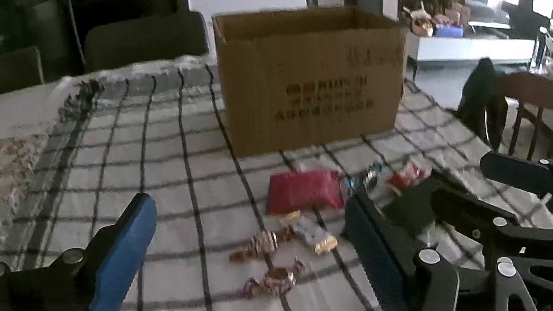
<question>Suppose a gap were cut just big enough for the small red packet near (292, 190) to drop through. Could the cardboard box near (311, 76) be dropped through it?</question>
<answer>No</answer>
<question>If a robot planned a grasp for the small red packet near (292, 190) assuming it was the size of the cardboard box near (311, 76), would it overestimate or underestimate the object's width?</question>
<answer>Overestimate</answer>
